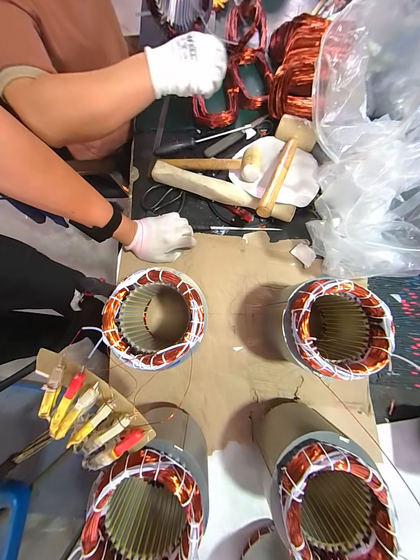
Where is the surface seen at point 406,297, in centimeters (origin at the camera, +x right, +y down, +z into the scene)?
(45.4, 4.1, 46.2)

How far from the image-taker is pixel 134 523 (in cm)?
28.6

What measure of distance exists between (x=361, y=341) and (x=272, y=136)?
0.497m

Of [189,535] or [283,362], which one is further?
[283,362]

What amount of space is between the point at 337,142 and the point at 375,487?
0.524 meters

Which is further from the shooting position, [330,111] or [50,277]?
[50,277]

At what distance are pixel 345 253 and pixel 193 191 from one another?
1.172 ft

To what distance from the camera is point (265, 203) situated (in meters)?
0.380

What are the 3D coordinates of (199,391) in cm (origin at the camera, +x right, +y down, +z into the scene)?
(-2.2, 22.7, 40.8)

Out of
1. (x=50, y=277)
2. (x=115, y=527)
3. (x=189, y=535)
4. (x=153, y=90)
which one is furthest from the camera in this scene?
(x=50, y=277)

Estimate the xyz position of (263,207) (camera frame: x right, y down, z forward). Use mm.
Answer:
(101, -137, 379)

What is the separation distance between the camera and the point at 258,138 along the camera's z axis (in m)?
0.523

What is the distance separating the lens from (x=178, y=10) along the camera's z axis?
0.549 metres

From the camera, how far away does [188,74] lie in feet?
1.284

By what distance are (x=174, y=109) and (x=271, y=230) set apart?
15.82 inches

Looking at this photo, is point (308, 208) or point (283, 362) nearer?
point (283, 362)

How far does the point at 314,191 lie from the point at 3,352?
99.4 cm

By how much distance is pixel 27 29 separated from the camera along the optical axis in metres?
0.351

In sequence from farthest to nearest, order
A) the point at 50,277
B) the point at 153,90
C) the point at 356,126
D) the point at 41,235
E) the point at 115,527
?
the point at 41,235 > the point at 50,277 > the point at 153,90 > the point at 356,126 > the point at 115,527

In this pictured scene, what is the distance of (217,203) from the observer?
49.0 centimetres

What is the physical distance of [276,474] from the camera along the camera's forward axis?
27.1cm

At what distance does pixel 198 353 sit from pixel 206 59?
588mm

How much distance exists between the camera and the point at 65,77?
1.204 feet
